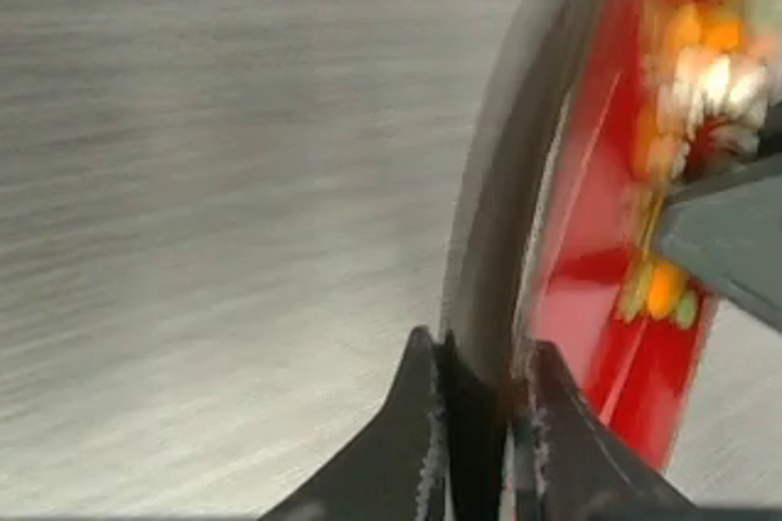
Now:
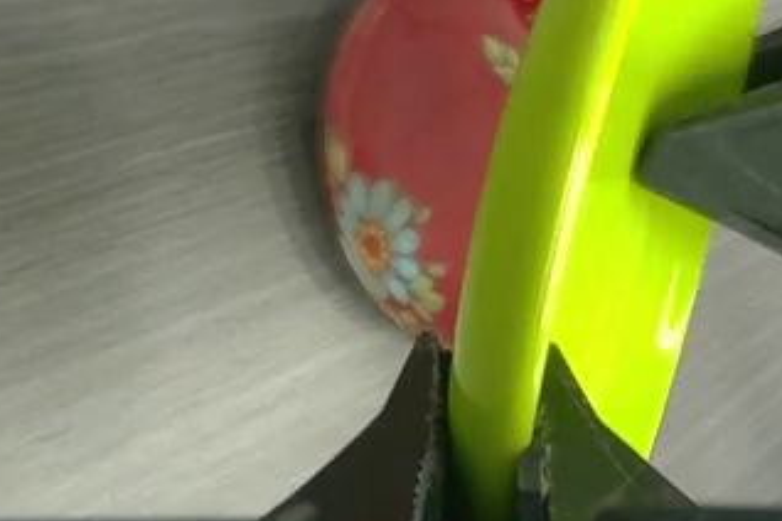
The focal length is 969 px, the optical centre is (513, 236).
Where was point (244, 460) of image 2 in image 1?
out of view
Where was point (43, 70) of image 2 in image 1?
[96, 241]
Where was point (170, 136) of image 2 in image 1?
[205, 300]
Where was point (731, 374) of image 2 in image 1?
hidden
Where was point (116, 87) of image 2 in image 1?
[160, 256]
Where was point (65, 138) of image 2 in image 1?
[111, 304]
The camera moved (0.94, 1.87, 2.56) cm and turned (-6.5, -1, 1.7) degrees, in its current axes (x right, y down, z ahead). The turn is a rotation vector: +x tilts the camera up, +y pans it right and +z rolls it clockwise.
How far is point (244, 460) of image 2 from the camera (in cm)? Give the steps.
In image 1: out of view, so can't triangulate
Depth by eye: about 31.5 cm
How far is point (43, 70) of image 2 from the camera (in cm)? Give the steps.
In image 1: (96, 241)
Lens distortion: small
Without the rotation = (96, 241) rotated by (6.5, 1, -1.7) degrees = (113, 143)
Shift in y = 143 - 70 = 73 px
Pixels from centre = 143 - 236 = -93 px
Depth = (focal length * move down - pixels from centre * move ahead) / shift = (969 * 1.87 - (-93) * 2.56) / 73 = (1812.03 - (-238.08)) / 73 = 2050.11 / 73 = 28.1 cm
